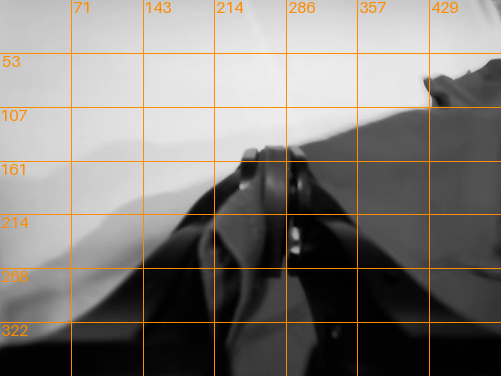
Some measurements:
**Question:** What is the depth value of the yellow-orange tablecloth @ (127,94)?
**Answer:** 20.5 centimetres

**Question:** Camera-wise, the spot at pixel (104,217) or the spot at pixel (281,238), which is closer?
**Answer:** the spot at pixel (281,238)

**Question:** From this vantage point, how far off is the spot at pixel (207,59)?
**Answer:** 24.3 centimetres

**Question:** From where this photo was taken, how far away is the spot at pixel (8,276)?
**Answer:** 15.4 centimetres

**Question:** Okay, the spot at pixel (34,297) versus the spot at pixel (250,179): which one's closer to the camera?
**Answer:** the spot at pixel (250,179)

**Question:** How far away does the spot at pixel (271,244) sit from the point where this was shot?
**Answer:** 10.2 centimetres

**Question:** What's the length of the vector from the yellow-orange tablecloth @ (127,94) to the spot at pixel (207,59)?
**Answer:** 7.2 centimetres

